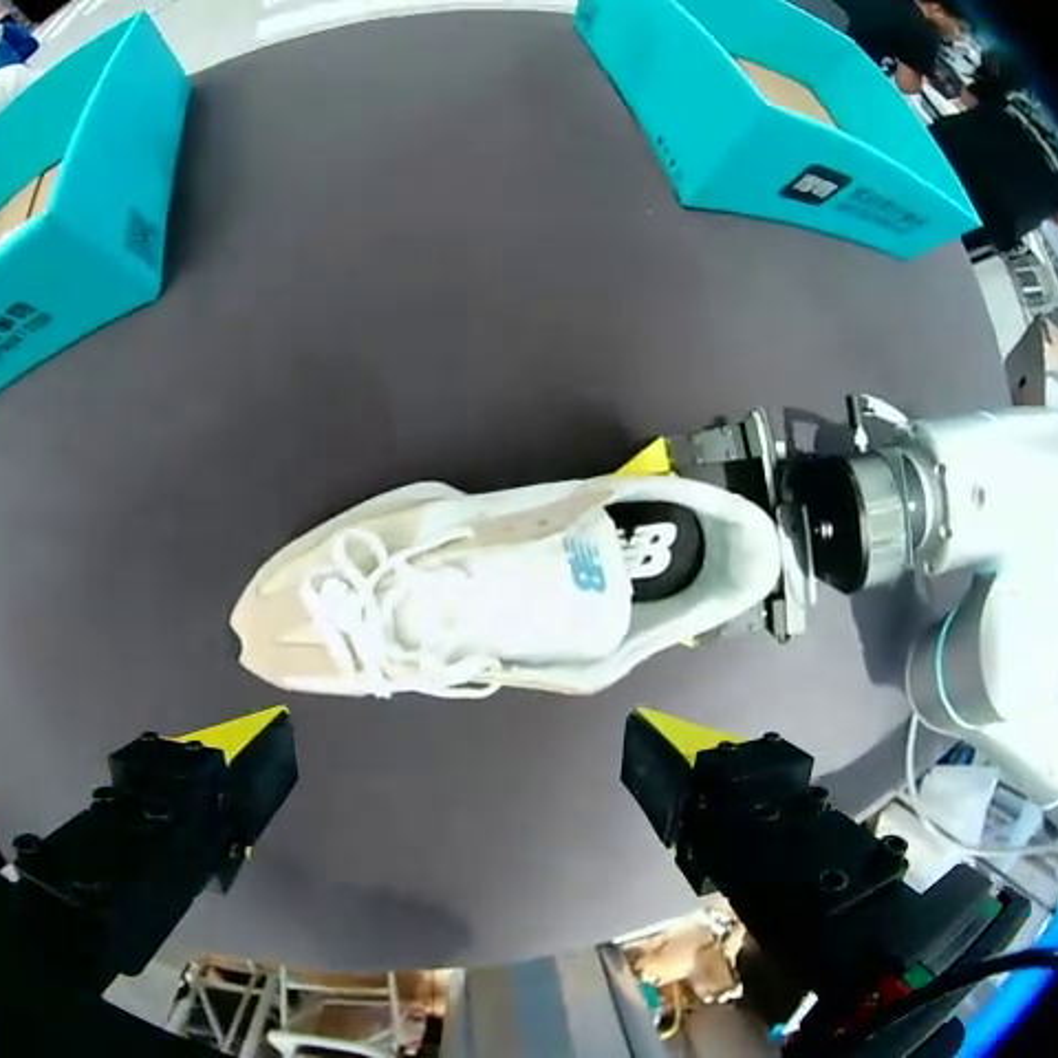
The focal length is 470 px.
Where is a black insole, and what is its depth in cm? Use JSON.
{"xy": [660, 534], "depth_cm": 24.8}
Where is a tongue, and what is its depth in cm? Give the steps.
Pixel: (543, 600)
Endpoints: (401, 641), (626, 576)
Apparent size = √((626 − 401)² + (641 − 576)²) = 234 px
True size ≈ 10.0 cm
Depth = focal length × true size ÷ apparent size = 470 × 10.0 ÷ 234 = 20.1 cm
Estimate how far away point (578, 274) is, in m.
0.274
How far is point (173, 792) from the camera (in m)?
0.061
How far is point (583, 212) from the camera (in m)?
0.270
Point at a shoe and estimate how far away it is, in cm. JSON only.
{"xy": [446, 594], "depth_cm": 19.3}
